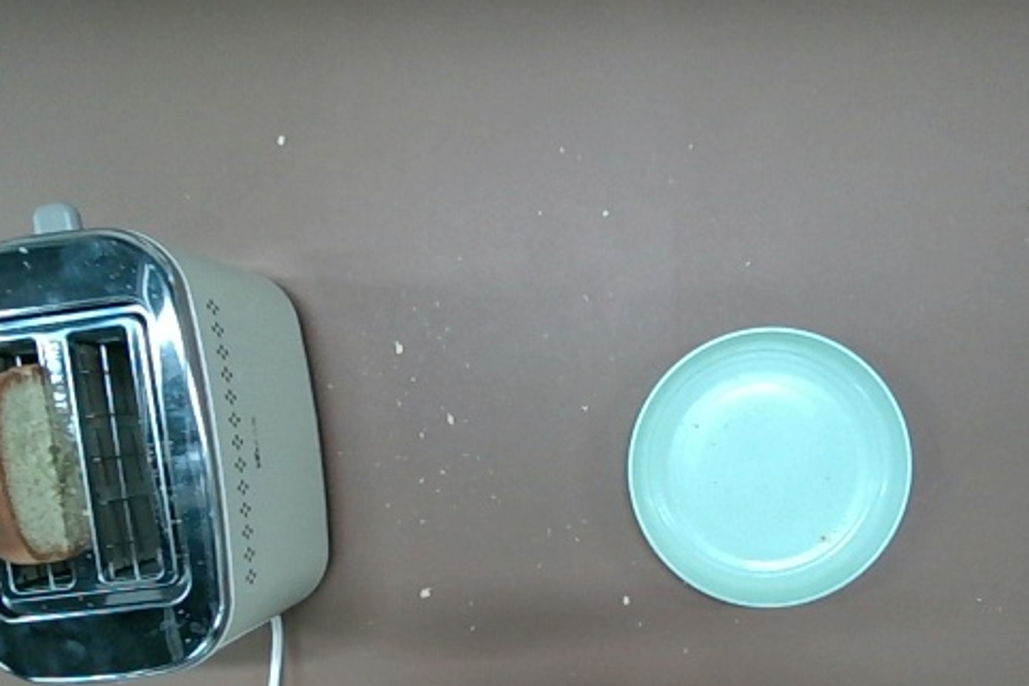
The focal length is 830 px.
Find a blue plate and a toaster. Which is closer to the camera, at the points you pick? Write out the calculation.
Blue plate: at (770, 442), depth ≈ 59.7 cm
Toaster: at (169, 352), depth ≈ 44.0 cm
Compare the depths: 44.0 < 59.7
Answer: toaster
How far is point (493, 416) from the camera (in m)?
0.61
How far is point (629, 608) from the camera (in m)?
0.62
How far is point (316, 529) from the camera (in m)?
0.59
